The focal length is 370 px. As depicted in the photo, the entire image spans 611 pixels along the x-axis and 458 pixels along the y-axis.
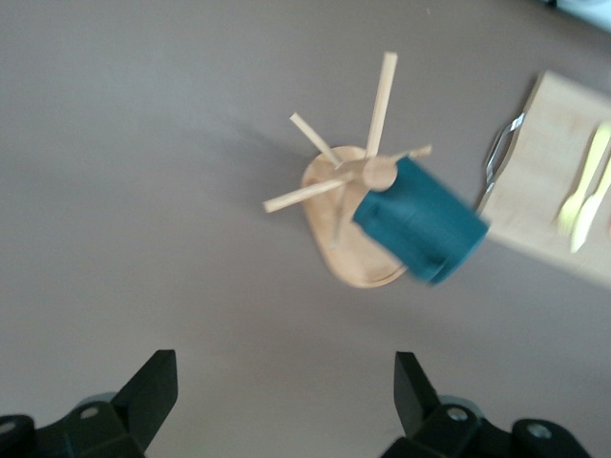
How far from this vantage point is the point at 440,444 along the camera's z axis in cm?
9.2

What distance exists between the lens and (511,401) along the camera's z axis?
0.614 metres

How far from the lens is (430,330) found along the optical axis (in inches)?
23.20

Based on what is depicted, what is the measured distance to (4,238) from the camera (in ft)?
1.783

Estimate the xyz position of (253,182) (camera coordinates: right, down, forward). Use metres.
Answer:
(-0.081, -0.074, 0.543)

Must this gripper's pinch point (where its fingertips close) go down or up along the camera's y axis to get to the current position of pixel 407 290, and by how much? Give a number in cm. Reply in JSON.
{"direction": "down", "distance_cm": 2.7}

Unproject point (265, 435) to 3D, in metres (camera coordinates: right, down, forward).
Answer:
(-0.071, 0.336, 0.610)

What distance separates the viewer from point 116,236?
0.549 meters

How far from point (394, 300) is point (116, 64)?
530 mm

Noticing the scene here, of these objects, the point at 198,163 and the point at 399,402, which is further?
the point at 198,163

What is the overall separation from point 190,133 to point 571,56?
1.828ft

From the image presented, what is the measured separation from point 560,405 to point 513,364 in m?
0.117

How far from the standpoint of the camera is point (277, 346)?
585 millimetres

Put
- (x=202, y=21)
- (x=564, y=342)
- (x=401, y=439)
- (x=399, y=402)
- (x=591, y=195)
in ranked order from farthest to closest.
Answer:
1. (x=564, y=342)
2. (x=591, y=195)
3. (x=202, y=21)
4. (x=399, y=402)
5. (x=401, y=439)

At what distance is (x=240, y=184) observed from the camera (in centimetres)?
54.3

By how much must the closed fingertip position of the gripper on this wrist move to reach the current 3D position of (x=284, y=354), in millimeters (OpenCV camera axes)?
(-27, 131, 424)

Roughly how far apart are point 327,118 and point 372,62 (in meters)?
0.100

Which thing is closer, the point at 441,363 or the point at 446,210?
the point at 446,210

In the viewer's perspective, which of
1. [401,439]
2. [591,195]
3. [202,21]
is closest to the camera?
[401,439]

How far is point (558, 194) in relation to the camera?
1.782 ft

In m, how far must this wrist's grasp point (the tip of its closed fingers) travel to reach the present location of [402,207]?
0.183

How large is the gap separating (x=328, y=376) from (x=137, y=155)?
44.8 centimetres

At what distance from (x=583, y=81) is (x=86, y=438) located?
2.259 feet

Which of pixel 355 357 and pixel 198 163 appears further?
pixel 355 357

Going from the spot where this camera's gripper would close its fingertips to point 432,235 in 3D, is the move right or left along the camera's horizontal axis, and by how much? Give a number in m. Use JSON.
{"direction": "right", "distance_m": 0.111}

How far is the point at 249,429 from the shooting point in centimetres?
60.7

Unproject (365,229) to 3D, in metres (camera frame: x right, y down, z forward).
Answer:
(0.049, -0.003, 0.323)
